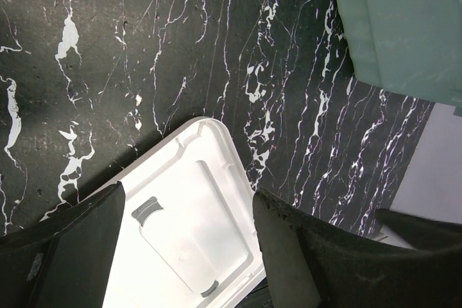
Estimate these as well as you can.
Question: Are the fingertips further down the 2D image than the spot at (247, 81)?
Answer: yes

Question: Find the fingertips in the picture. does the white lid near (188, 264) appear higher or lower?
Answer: lower

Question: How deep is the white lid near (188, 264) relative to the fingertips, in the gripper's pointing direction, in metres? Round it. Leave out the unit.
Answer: 0.03

